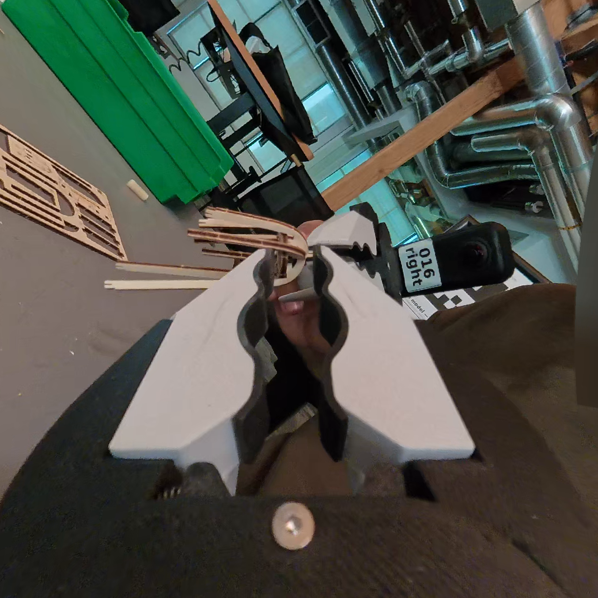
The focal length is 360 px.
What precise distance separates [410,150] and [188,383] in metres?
3.121

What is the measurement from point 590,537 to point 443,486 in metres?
0.021

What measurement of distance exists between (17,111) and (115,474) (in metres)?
0.351

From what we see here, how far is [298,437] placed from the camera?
10.98 inches

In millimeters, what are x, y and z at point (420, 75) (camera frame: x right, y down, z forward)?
(1402, -2575, 3977)

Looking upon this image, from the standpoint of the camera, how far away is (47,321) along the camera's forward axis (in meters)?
0.190

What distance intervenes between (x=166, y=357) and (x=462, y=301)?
83.0 centimetres

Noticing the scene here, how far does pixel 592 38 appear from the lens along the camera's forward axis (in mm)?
2233

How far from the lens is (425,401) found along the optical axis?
0.074 metres

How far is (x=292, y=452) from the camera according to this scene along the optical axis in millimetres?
257

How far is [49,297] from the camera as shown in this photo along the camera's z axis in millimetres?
202

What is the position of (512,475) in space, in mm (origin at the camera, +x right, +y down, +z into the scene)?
(36, 30, 61)

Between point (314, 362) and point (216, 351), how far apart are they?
0.889 ft

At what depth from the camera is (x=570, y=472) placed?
0.177 m

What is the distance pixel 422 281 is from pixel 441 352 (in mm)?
213

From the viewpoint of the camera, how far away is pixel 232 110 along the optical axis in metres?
1.602

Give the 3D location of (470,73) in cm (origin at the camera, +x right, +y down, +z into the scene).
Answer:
(164.0, -215.8, 329.1)

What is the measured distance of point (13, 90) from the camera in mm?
301
